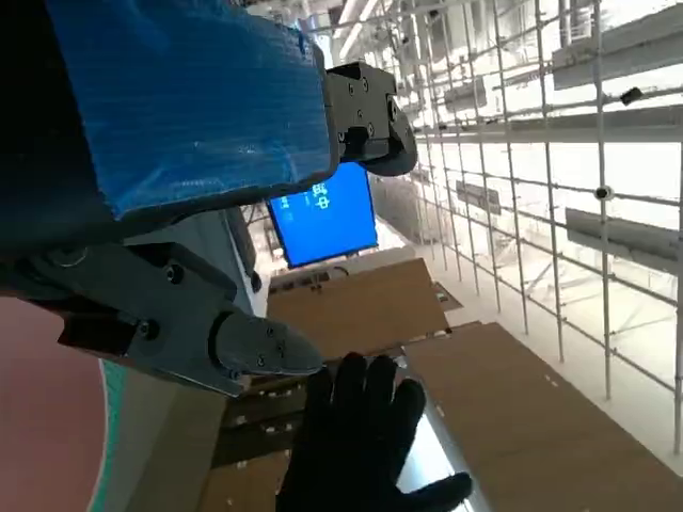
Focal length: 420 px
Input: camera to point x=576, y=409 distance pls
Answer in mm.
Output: 2656 mm.
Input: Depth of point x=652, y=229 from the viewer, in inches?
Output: 104.4 in.
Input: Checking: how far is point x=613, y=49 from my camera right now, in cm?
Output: 245.6 cm.
